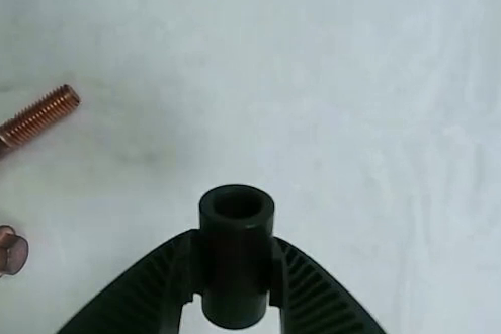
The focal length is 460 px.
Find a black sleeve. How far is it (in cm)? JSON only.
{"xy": [236, 229], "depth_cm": 11.6}
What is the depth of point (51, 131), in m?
0.174
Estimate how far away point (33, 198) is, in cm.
17.7
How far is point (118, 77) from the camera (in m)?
0.171
